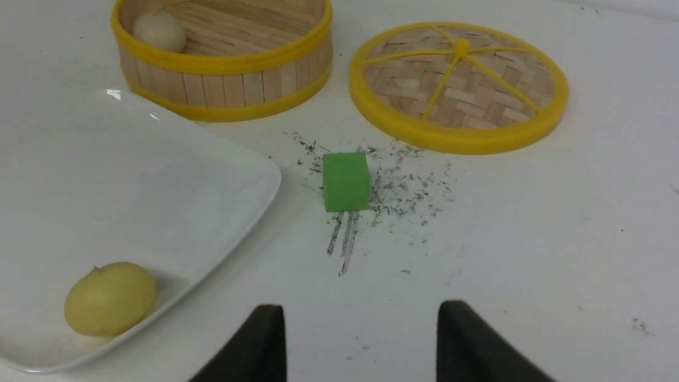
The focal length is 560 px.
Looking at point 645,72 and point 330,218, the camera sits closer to point 330,218.
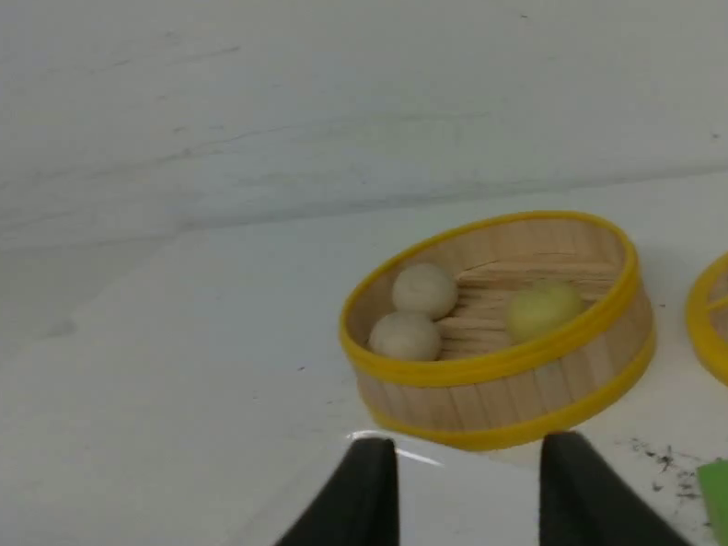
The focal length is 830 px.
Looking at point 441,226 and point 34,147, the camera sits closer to point 441,226.
